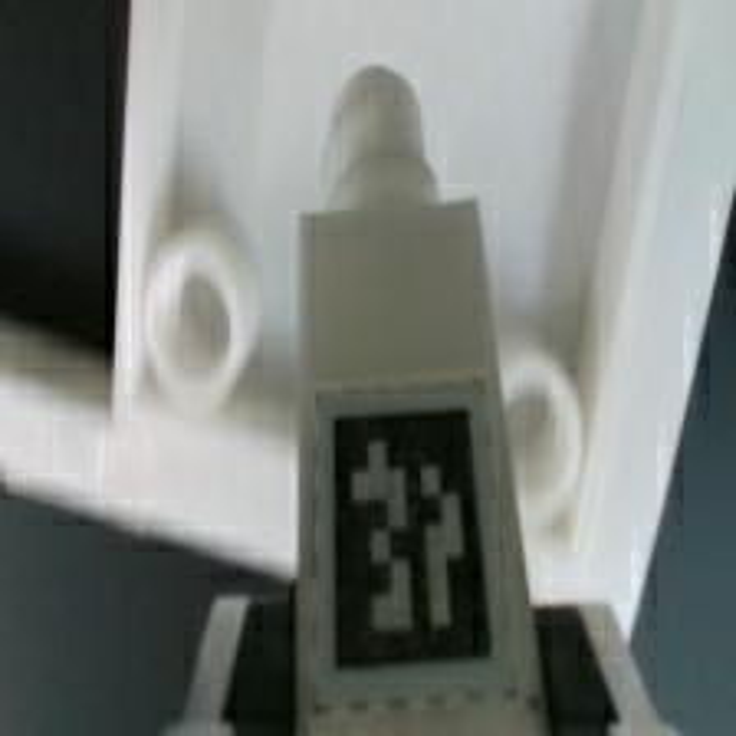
Let me check the distance from the tray at (248, 133) to the surface at (589, 182). No need to be exact. Write numbers in words. one hundred twenty-four millimetres
How far does the surface at (146, 464) sit from the surface at (280, 290)? No need to be exact. Write numbers in words. fifty-nine millimetres
Determine whether the tray at (248, 133) is located at a distance greater than 300 millimetres from the camera. no
Camera distance of the surface at (665, 530)? No need to be exact. Write numbers in words. two hundred nine millimetres
Please tell me the depth of the surface at (589, 182) as seen from the camera. No need to be exact. Write numbers in words. one hundred eighty-seven millimetres
